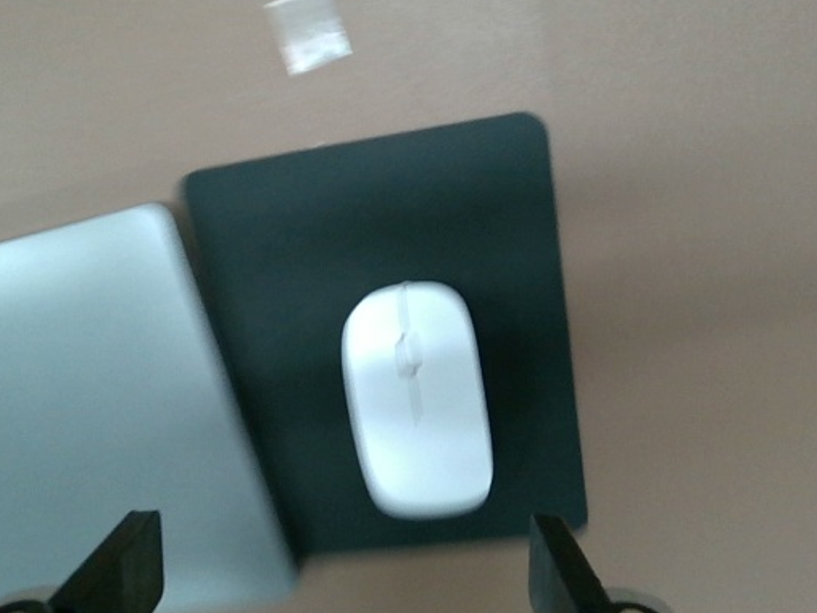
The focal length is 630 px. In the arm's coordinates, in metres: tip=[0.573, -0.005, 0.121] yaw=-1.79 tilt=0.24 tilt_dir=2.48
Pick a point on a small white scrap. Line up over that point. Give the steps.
Small white scrap: pixel (305, 18)
Going straight down, the gripper lands at: (391, 349)
Gap right in the picture ~ -0.034 m
Gap up in the picture ~ 0.140 m
Picture right, in the arm's axes = (cos(yaw), sin(yaw)) = (cos(-1.79), sin(-1.79)) = (-0.217, -0.976)
Picture up, in the arm's axes = (-sin(yaw), cos(yaw)) = (0.976, -0.217)
Move = gap right * picture right + gap up * picture up = -0.034 * (-0.217, -0.976) + 0.140 * (0.976, -0.217) = (0.144, 0.003) m
New position = tip + move = (0.573, -0.005) + (0.144, 0.003) = (0.717, -0.002) m
Length of the move = sqrt(0.144**2 + 0.003**2) = 0.144 m
Lined up to begin with (within 0.02 m)? 0.144 >= 0.02, so no
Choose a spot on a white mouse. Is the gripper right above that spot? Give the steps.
White mouse: pixel (416, 397)
Going straight down, the gripper lands at: (391, 349)
Gap right in the picture ~ 0.012 m
Gap up in the picture ~ -0.021 m
Picture right, in the arm's axes = (cos(yaw), sin(yaw)) = (cos(-1.79), sin(-1.79)) = (-0.217, -0.976)
Picture up, in the arm's axes = (-sin(yaw), cos(yaw)) = (0.976, -0.217)
Move = gap right * picture right + gap up * picture up = 0.012 * (-0.217, -0.976) + (-0.021) * (0.976, -0.217) = (-0.023, -0.007) m
New position = tip + move = (0.573, -0.005) + (-0.023, -0.007) = (0.550, -0.012) m
Length of the move = sqrt((-0.023)**2 + (-0.007)**2) = 0.024 m
Lined up (within 0.02 m)? 0.024 >= 0.02, so no
